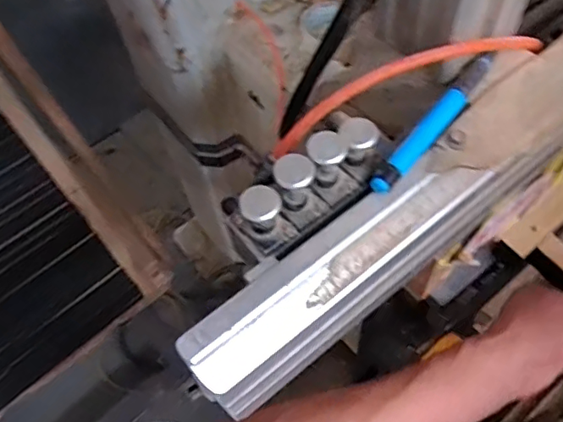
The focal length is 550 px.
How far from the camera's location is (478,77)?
1.028 ft

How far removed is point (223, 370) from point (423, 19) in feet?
0.691

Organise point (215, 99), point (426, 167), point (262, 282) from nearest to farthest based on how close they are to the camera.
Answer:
1. point (262, 282)
2. point (426, 167)
3. point (215, 99)

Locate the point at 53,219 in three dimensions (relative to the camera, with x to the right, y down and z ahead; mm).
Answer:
(-245, 10, 622)

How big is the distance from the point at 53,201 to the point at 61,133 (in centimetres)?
8.6

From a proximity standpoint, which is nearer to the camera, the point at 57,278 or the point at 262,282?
the point at 262,282

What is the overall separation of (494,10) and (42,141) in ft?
1.380

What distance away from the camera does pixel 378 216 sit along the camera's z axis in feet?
0.902

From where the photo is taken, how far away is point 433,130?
289mm

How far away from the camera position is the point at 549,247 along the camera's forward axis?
19.40 inches

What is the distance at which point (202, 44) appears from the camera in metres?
0.860

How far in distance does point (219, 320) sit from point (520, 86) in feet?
0.697

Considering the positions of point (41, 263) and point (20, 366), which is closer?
point (41, 263)

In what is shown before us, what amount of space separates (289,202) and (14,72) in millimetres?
319

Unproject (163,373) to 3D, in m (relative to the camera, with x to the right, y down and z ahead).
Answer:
(-0.297, 0.414, 1.423)

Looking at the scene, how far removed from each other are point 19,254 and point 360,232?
1.574 ft

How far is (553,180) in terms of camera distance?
0.436m

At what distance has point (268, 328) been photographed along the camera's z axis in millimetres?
257

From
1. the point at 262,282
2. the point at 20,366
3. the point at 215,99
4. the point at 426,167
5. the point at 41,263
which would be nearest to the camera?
the point at 262,282

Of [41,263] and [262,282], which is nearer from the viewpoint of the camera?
[262,282]

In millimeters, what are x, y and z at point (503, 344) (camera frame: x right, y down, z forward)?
(173, 104, 415)

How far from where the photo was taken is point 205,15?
815 mm

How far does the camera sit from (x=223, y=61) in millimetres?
921
